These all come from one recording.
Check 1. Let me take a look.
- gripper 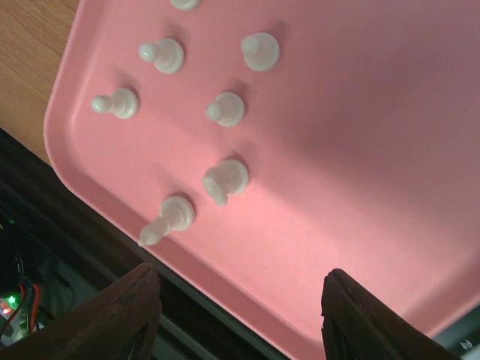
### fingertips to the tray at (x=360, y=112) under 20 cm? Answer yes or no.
Yes.

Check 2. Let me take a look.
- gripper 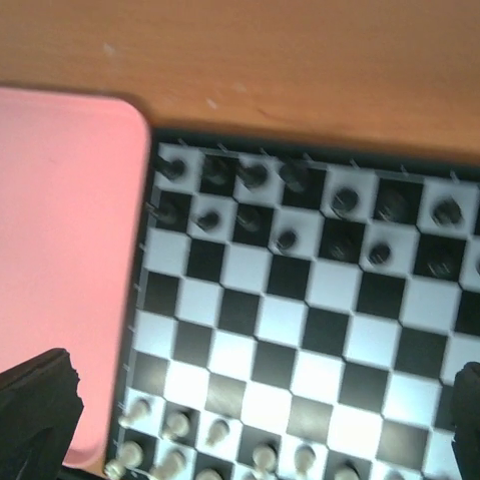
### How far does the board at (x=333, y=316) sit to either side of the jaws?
4.4 cm right.

